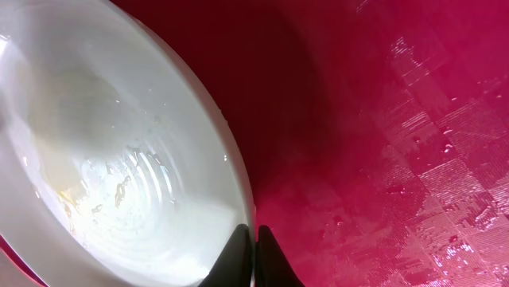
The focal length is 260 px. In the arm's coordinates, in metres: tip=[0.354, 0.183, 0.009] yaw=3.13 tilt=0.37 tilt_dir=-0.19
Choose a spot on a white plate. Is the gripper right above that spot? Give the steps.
White plate: pixel (126, 202)
Spot straight below the gripper: (265, 213)
Error right in the picture ~ -0.079 m
Error up in the picture ~ -0.013 m (as if seen from straight overhead; perspective puts the point's pixel above the landing spot)
Picture right, in the arm's axes = (cos(yaw), sin(yaw)) = (cos(3.13), sin(3.13)) = (-1.000, 0.012)
Picture up, in the arm's axes = (-sin(yaw), cos(yaw)) = (-0.012, -1.000)
Move = error right * picture right + error up * picture up = -0.079 * (-1.000, 0.012) + (-0.013) * (-0.012, -1.000) = (0.079, 0.012) m
Target = tip + move = (0.354, 0.183) + (0.079, 0.012) = (0.433, 0.195) m
Distance to move = sqrt(0.079**2 + 0.012**2) = 0.080 m
Lined up (within 0.02 m)? 0.080 >= 0.02, so no
